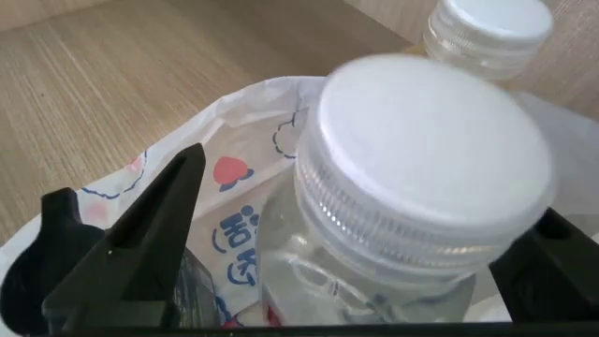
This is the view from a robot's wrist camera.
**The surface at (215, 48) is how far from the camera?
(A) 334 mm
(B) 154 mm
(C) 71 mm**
(A)

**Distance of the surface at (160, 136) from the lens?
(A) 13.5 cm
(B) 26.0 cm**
(B)

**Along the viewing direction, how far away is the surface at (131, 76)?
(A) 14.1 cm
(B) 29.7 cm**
(B)

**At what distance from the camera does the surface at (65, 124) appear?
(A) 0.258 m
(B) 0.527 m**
(A)

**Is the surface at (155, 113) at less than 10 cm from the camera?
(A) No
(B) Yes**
(A)

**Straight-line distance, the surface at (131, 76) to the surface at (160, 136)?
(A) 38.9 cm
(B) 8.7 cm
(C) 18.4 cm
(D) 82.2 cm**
(B)

